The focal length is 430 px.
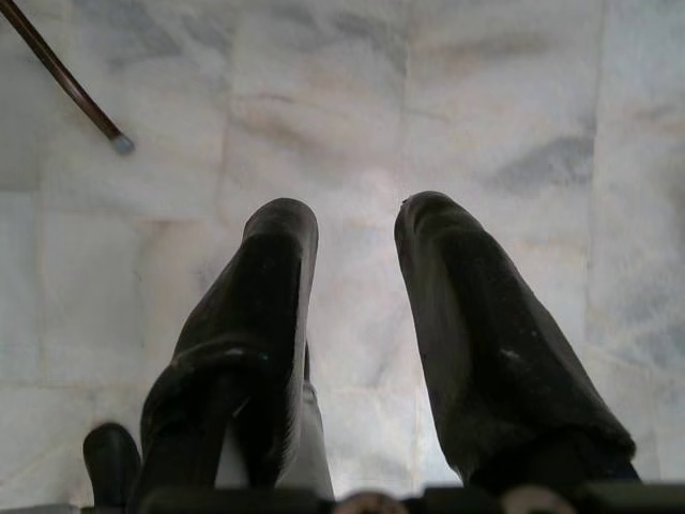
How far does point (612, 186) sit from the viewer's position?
718 millimetres

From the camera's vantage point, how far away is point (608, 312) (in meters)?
0.703

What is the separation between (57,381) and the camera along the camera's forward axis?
0.645 metres

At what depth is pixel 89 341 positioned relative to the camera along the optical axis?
0.652m

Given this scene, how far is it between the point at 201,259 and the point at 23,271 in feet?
0.887

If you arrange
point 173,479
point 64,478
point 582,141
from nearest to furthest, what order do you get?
point 173,479 < point 64,478 < point 582,141

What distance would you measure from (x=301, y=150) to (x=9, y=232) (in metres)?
0.467

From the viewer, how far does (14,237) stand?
66.0 centimetres

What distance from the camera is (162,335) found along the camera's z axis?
658 millimetres

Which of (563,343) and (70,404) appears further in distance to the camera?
(70,404)

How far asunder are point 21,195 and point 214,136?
309mm

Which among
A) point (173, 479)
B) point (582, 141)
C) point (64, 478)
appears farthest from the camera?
point (582, 141)

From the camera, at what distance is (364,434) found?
66.9 cm

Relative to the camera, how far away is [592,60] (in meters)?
0.745

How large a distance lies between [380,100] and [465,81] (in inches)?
5.72

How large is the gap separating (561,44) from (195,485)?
0.874 meters

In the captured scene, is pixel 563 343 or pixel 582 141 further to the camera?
pixel 582 141

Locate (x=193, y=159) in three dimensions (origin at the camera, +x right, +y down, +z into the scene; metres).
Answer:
(-0.240, -0.144, 0.683)

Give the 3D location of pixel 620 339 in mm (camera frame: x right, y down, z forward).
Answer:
(445, 146, 701)

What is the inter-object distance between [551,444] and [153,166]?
712 millimetres

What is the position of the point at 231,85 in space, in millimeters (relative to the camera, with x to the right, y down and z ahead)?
(-184, -266, 698)

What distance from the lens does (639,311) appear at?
2.311ft

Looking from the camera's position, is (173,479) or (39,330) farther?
(39,330)
